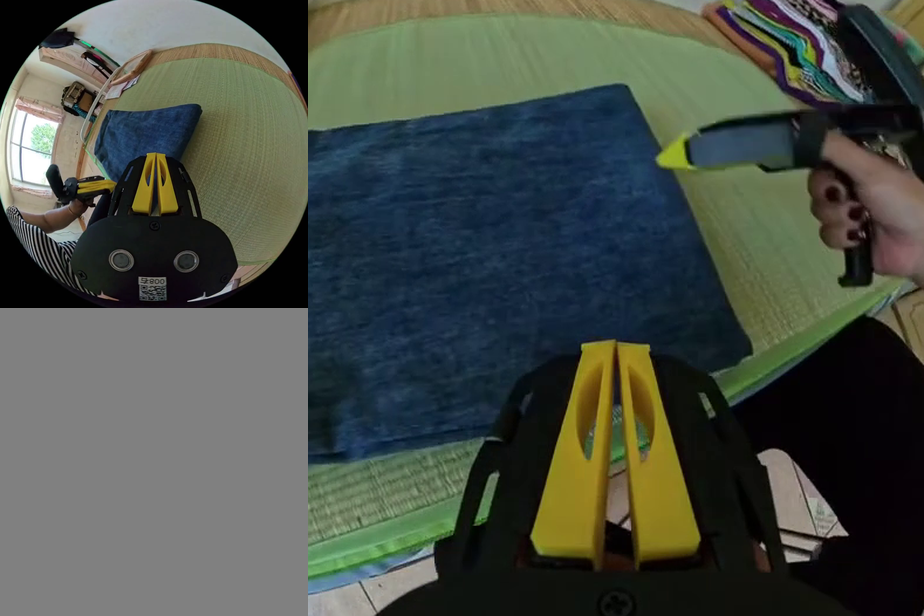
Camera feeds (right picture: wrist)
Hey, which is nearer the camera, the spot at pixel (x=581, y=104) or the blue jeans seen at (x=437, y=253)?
the blue jeans seen at (x=437, y=253)

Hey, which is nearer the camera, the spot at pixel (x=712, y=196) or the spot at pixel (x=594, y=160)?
the spot at pixel (x=594, y=160)

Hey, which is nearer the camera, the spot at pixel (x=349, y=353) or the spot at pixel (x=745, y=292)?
the spot at pixel (x=349, y=353)

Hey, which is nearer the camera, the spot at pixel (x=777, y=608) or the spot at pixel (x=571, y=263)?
the spot at pixel (x=777, y=608)

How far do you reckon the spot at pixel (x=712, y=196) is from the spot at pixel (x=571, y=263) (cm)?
31.8 cm

